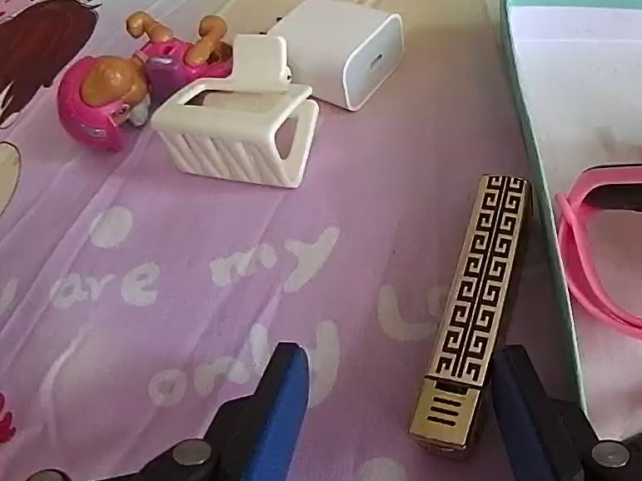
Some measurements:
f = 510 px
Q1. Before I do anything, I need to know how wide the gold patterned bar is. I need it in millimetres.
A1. 15 millimetres

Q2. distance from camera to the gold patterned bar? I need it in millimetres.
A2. 117 millimetres

